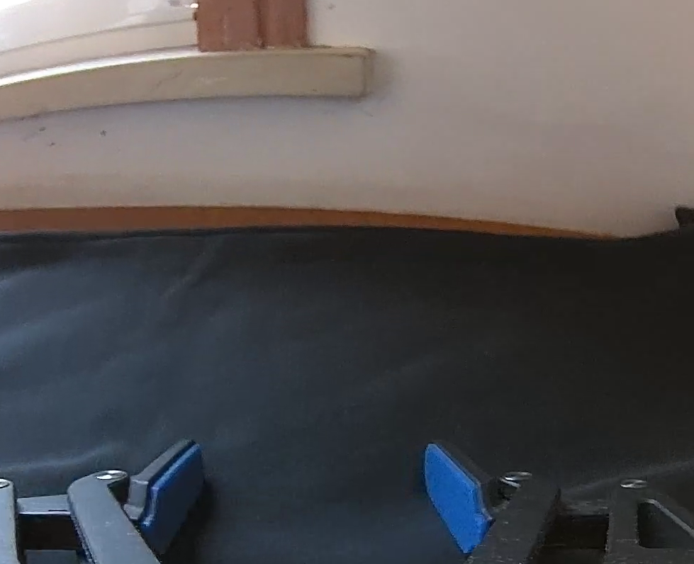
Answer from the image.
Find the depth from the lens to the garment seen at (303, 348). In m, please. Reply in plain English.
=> The camera is separated from the garment seen at (303, 348) by 0.212 m.
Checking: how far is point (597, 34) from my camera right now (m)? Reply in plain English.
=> Relative to the camera, point (597, 34) sits at a depth of 0.301 m.
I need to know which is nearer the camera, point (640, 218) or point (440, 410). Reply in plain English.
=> Between point (640, 218) and point (440, 410), the one closer to the camera is point (440, 410).
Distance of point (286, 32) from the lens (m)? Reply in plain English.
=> The depth of point (286, 32) is 0.311 m.
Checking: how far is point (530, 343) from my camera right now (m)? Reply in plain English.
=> Point (530, 343) sits 0.218 m from the camera.
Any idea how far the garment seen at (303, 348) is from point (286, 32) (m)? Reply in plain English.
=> Measured in 3D, the distance from the garment seen at (303, 348) to point (286, 32) is 0.212 m.
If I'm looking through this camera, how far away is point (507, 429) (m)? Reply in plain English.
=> By my estimate, point (507, 429) is 0.177 m from the camera.
